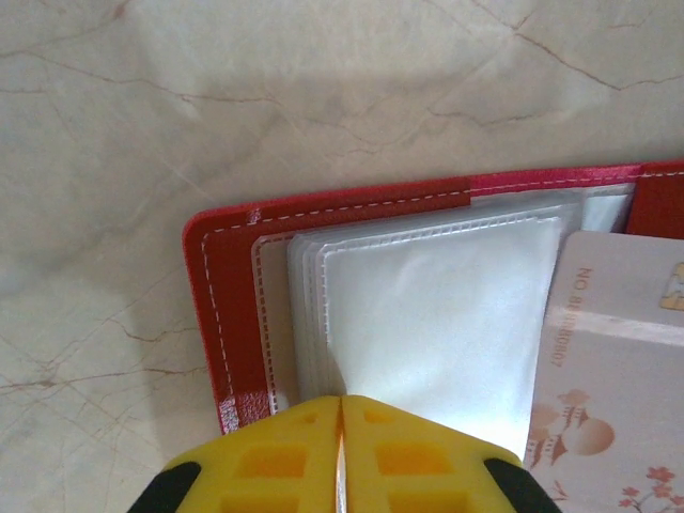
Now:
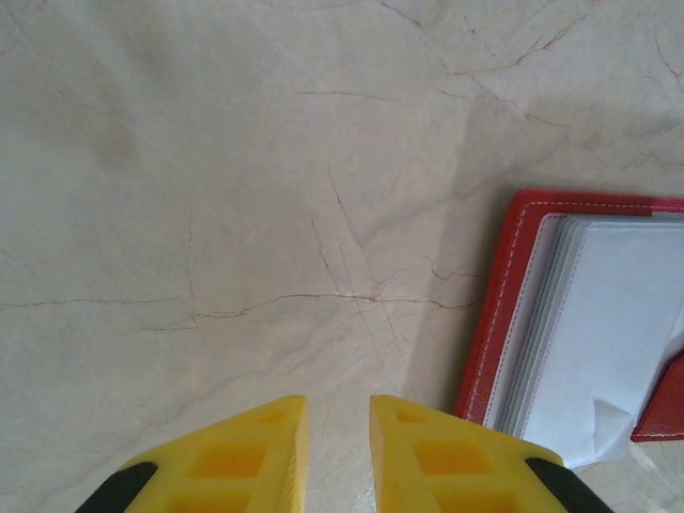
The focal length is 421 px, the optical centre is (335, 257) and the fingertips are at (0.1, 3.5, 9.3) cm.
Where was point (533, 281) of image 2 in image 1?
[279, 322]
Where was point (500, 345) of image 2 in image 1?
[262, 399]
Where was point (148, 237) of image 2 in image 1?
out of view
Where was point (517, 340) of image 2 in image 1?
[290, 388]
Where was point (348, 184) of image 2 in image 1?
out of view
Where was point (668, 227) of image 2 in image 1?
[480, 224]
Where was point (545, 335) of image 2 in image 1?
[326, 377]
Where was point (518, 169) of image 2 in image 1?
[208, 177]
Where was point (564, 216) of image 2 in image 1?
[291, 236]
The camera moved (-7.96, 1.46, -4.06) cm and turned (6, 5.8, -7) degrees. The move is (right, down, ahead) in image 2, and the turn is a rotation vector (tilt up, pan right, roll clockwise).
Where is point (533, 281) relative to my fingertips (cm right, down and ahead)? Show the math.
Match in image 1: (279, 322)
Lens distortion: small
Without the rotation = (279, 322) rotated by (-6, -5.8, 7) degrees = (223, 359)
Shift in x = 223 - 533 = -310 px
Pixels from centre = 223 - 335 = -112 px
Depth = (focal length × move right - pixels from centre × move ahead) / shift = (421 × (-7.96) - (-112) × (-4.06)) / (-310) = (-3351.16 - 454.72) / (-310) = -3805.88 / (-310) = 12.3 cm
Right of the camera = (x - centre x) × depth / focal length = (533 - 335) × 12.3 / 421 = 5.8 cm
Down from the camera = (y - centre y) × depth / focal length = (281 - 257) × 12.3 / 421 = 0.7 cm
Offset = (right, down, depth) - fingertips = (5.8, 0.7, 12.3) - (0.1, 3.5, 9.3) = (5.7, -2.8, 3.0) cm
If I closed now, would that point be between the fingertips? no
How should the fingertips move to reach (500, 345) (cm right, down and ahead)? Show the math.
Match in image 1: (262, 399)
Lens distortion: small
Without the rotation = (262, 399) rotated by (-6, -5.8, 7) degrees = (192, 441)
Shift in x = 192 - 500 = -308 px
Pixels from centre = 192 - 335 = -143 px
Depth = (focal length × move right - pixels from centre × move ahead) / shift = (421 × (-7.96) - (-143) × (-4.06)) / (-308) = (-3351.16 - 580.58) / (-308) = -3931.74 / (-308) = 12.8 cm
Right of the camera = (x - centre x) × depth / focal length = (500 - 335) × 12.8 / 421 = 5.0 cm
Down from the camera = (y - centre y) × depth / focal length = (345 - 257) × 12.8 / 421 = 2.7 cm
Offset = (right, down, depth) - fingertips = (5.0, 2.7, 12.8) - (0.1, 3.5, 9.3) = (4.9, -0.8, 3.5) cm
If I closed now, would that point be between the fingertips? no
